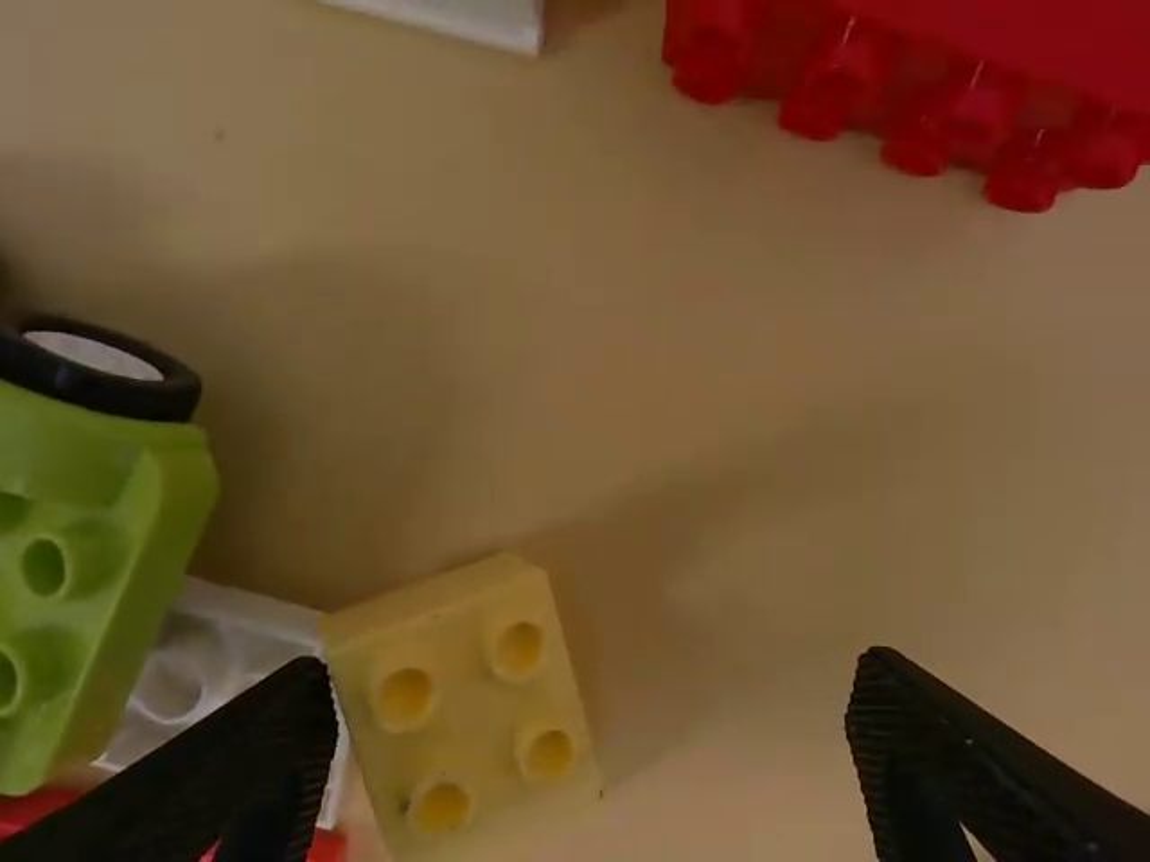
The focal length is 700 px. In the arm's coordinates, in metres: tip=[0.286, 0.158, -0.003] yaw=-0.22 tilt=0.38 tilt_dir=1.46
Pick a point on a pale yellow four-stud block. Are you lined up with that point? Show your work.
Pale yellow four-stud block: pixel (469, 701)
Going straight down, the gripper lands at: (600, 623)
Gap right in the image ≈ -0.018 m
Gap up in the image ≈ -0.003 m
Image right, in the arm's axes = (cos(yaw), sin(yaw)) = (cos(-0.22), sin(-0.22)) = (0.976, -0.218)
Image up, in the arm's axes = (-sin(yaw), cos(yaw)) = (0.218, 0.976)
Move = gap right × image right + gap up × image up = -0.018 × (0.976, -0.218) + (-0.003) × (0.218, 0.976) = (-0.018, 0.001) m
Target = tip + move = (0.286, 0.158) + (-0.018, 0.001) = (0.268, 0.159) m
Distance to move = √((-0.018)² + 0.001²) = 0.018 m
Lined up (within 0.02 m)? 0.018 < 0.02, so yes
